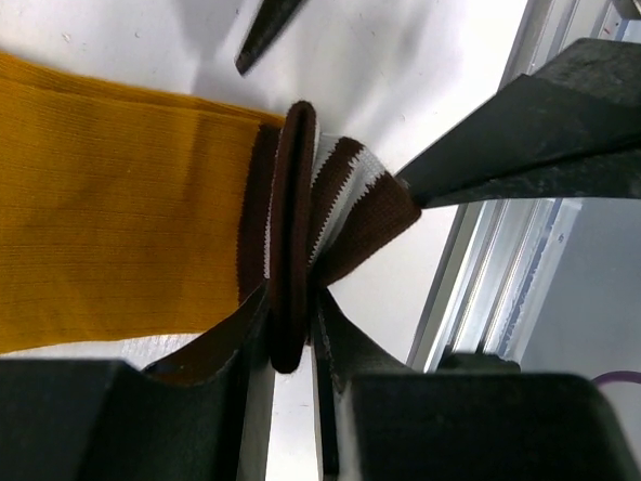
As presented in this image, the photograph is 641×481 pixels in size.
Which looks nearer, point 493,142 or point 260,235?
point 493,142

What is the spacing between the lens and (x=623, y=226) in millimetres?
319

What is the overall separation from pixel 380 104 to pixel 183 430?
0.523 feet

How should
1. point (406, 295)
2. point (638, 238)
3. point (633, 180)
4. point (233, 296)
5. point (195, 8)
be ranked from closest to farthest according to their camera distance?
point (633, 180)
point (195, 8)
point (233, 296)
point (406, 295)
point (638, 238)

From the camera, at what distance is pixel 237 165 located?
15.2 cm

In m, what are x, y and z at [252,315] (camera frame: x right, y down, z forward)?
(-0.017, 0.019, 0.106)

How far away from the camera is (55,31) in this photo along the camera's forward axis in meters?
0.118

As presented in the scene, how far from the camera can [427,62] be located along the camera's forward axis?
0.188 metres

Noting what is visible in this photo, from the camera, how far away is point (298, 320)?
11.2 cm

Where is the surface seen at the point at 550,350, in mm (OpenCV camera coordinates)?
(167, 80, 310)

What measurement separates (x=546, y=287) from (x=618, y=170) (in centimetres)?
21.2

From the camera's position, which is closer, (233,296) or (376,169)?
(376,169)

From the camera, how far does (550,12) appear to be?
0.216 metres

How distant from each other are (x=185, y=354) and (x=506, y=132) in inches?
3.84

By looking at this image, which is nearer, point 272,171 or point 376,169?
point 376,169

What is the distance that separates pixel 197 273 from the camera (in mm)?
155

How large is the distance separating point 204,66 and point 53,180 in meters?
0.060

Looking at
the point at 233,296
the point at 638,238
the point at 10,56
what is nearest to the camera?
the point at 10,56

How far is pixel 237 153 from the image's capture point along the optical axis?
15.0 centimetres

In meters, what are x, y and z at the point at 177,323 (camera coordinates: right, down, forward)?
(-0.053, 0.031, 0.156)

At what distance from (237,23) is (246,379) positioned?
120 millimetres

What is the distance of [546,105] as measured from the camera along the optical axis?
109 millimetres

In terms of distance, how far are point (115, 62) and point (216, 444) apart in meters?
0.119
